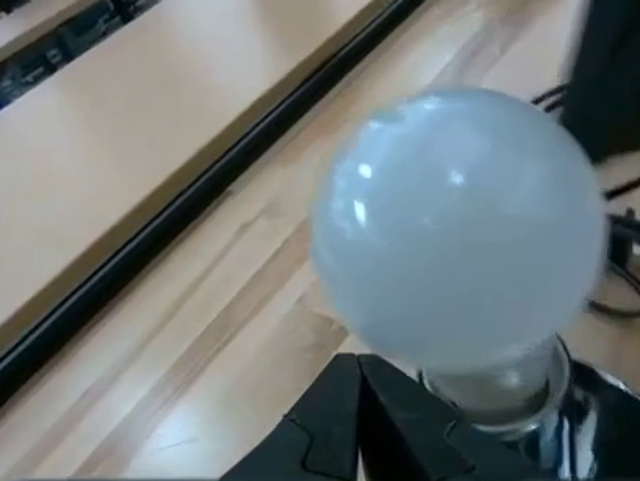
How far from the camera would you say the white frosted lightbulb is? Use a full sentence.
The range from the camera to the white frosted lightbulb is 9.6 cm.
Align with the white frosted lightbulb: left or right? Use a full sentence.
Measured against the claw, the white frosted lightbulb lies right.
